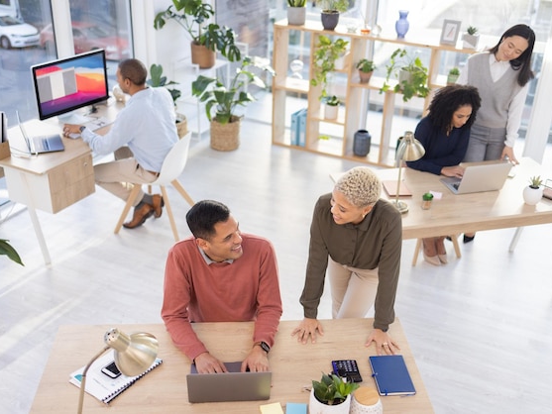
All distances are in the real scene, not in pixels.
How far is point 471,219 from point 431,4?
258 centimetres

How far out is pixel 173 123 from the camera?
4.32 m

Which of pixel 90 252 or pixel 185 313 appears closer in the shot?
pixel 185 313

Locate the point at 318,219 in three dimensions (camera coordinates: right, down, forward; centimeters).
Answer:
(18, 5, 258)

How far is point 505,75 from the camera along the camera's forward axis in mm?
3984

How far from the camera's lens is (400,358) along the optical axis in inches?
91.9

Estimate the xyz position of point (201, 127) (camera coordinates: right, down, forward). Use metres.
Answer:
(-0.75, -0.80, 6.26)

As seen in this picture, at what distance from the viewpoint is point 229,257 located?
7.94ft

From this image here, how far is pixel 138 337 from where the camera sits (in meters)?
1.72

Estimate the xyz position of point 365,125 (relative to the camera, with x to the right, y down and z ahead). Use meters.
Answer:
(0.88, -0.80, 6.07)

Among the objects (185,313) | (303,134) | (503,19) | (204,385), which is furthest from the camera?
(303,134)

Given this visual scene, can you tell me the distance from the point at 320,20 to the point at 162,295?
124 inches

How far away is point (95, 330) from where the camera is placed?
241 centimetres

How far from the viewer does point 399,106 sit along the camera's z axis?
580cm

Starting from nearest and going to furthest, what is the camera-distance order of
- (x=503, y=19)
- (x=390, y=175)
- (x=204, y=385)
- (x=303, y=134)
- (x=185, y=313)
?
(x=204, y=385), (x=185, y=313), (x=390, y=175), (x=503, y=19), (x=303, y=134)

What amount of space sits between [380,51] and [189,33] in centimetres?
179

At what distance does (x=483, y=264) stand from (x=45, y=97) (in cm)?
325

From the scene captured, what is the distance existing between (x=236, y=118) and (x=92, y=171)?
2.04 meters

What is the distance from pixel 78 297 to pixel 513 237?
306 centimetres

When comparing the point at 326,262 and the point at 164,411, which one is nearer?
the point at 164,411

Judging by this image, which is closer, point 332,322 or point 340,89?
point 332,322

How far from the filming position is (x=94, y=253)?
170 inches

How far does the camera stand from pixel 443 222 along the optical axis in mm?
3385
